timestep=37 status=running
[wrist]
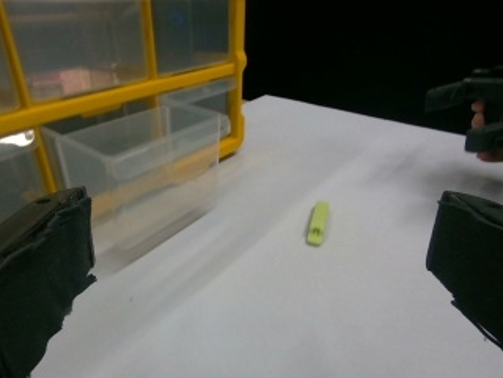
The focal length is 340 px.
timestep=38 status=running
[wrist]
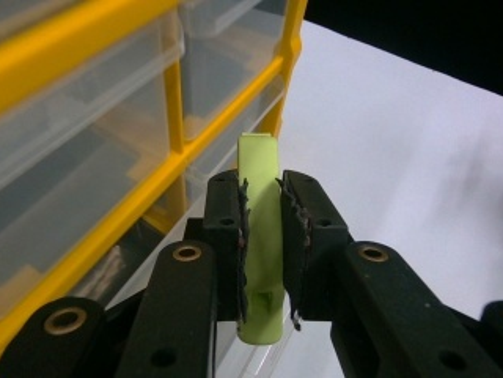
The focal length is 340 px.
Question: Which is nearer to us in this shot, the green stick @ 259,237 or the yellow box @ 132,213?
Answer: the green stick

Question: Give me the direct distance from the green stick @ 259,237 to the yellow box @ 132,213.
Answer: roughly 9.4 cm

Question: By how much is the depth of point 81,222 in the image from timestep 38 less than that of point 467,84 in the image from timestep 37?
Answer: 23.1 cm

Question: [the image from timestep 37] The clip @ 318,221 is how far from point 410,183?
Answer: roughly 16.2 cm

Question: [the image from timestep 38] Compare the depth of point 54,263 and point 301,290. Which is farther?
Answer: point 54,263

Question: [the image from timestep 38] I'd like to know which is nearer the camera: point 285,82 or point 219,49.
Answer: point 219,49

